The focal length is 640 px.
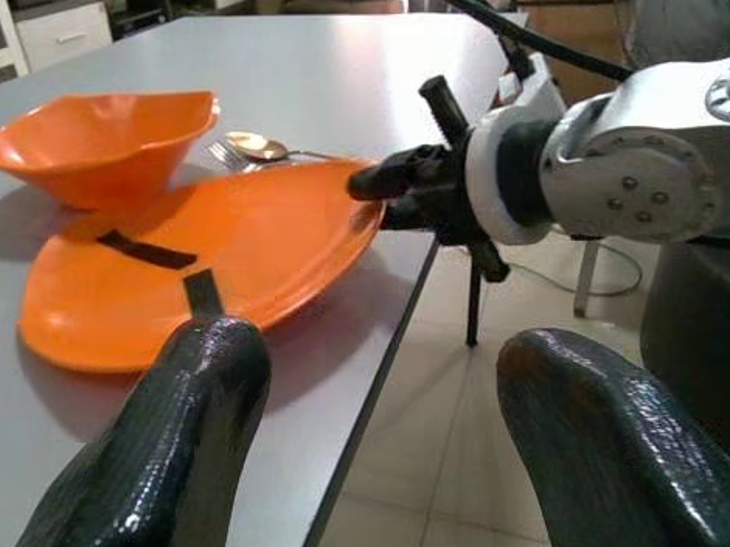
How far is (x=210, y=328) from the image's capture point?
0.293 ft

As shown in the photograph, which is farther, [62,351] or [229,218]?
[229,218]

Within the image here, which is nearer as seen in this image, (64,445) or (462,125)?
(64,445)

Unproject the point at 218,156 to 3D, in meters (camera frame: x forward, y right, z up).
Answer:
(0.550, -0.129, 0.102)

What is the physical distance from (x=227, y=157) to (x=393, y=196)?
24.6 centimetres

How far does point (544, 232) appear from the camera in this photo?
0.969ft

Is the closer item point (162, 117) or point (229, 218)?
point (229, 218)

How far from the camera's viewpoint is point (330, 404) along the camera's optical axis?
285mm

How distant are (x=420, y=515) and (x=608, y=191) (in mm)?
820

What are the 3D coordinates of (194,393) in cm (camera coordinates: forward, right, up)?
(7.2, -2.0, -1.4)

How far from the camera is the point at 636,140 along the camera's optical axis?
0.761 feet

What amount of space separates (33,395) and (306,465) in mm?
142

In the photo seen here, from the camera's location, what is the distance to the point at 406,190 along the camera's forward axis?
13.19 inches

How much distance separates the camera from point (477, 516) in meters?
0.960

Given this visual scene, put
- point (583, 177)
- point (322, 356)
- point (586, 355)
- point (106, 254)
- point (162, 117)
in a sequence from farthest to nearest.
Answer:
1. point (162, 117)
2. point (106, 254)
3. point (322, 356)
4. point (583, 177)
5. point (586, 355)

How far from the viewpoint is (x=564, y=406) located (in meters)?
0.083

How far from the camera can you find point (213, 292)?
13.89 inches

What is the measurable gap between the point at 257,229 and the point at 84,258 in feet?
0.366

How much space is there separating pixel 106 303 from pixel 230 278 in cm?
7.2

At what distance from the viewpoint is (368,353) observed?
313 millimetres

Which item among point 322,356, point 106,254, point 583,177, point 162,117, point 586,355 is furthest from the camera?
point 162,117

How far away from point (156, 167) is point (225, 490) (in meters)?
0.397

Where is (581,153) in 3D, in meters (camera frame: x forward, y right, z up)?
(0.250, 0.083, 0.046)
